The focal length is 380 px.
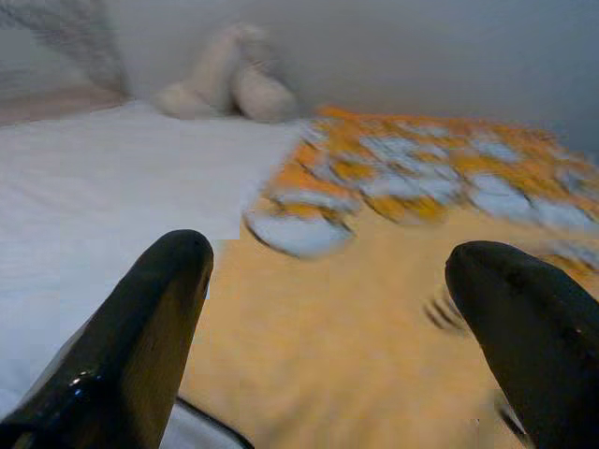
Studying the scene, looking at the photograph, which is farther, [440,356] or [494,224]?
[494,224]

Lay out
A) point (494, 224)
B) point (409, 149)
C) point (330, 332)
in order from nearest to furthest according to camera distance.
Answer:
point (330, 332) < point (494, 224) < point (409, 149)

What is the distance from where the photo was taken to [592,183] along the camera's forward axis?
767 millimetres

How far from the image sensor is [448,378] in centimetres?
29.6

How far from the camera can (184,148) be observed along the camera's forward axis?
91.1 cm

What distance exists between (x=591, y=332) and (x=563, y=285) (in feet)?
0.038

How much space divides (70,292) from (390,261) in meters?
0.353

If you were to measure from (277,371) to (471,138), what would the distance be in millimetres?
1007

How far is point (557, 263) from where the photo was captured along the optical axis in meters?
0.451

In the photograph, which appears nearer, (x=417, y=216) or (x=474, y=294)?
(x=474, y=294)

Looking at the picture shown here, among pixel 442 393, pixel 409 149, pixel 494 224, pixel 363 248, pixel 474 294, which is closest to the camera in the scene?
pixel 474 294

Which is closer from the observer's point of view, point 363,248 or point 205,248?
point 205,248

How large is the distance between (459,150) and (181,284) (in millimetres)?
1018

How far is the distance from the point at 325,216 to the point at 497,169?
1.640 ft

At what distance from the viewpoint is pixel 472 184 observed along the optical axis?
732 mm

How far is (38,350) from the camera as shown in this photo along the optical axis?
337mm

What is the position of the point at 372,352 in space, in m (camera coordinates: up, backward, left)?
(-0.110, -0.318, -0.062)

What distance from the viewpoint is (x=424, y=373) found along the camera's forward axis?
0.984ft

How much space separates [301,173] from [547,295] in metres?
0.673

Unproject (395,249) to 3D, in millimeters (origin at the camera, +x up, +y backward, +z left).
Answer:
(-35, -470, -120)

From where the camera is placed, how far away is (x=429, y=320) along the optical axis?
13.81 inches

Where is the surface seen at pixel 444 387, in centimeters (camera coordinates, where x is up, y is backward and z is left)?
(-12.8, -28.9, -11.2)

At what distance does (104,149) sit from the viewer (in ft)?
2.858
